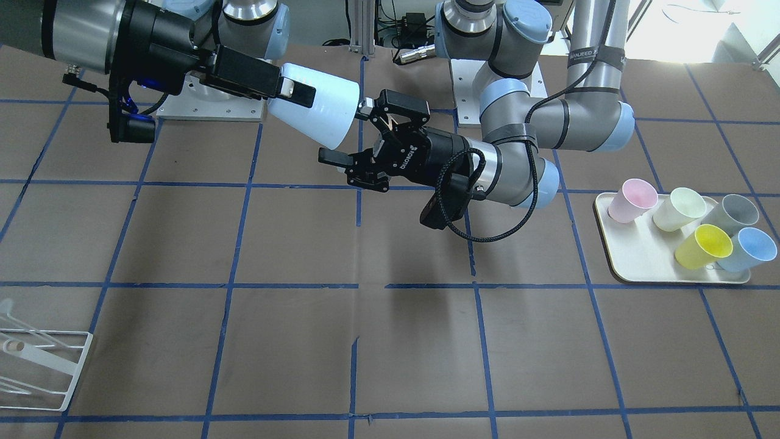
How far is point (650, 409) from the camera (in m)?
0.764
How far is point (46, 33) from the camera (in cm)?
34.5
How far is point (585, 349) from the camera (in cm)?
80.8
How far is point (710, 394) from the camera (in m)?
0.779
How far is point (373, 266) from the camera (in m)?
0.872
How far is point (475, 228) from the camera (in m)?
0.932
